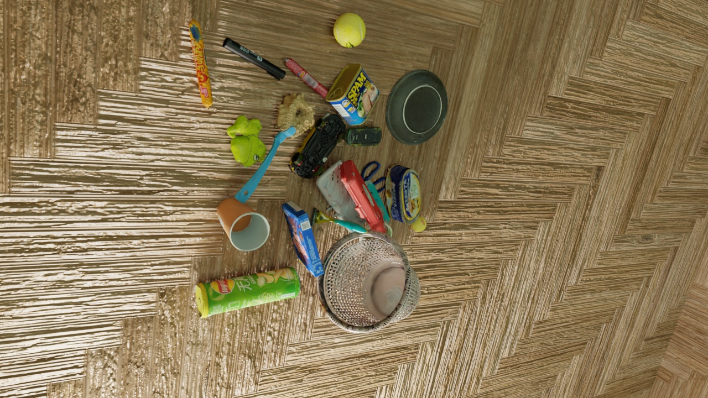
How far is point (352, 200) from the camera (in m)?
1.089
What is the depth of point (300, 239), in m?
1.097
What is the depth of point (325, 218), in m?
1.126
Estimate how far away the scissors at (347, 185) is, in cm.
119.3
